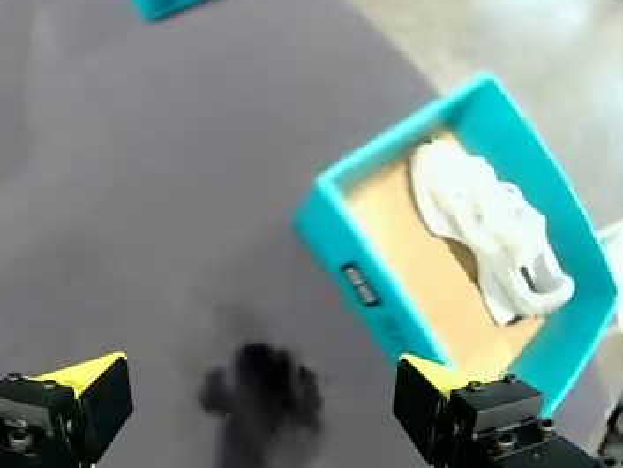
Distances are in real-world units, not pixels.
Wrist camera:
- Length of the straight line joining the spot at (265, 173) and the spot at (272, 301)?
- ~162 millimetres
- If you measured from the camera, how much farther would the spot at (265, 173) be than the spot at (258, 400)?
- ~68 millimetres
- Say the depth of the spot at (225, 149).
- ~469 millimetres
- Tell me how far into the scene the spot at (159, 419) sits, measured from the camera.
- ~372 millimetres
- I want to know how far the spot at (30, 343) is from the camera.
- ~354 millimetres
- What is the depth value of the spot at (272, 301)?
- ~436 millimetres
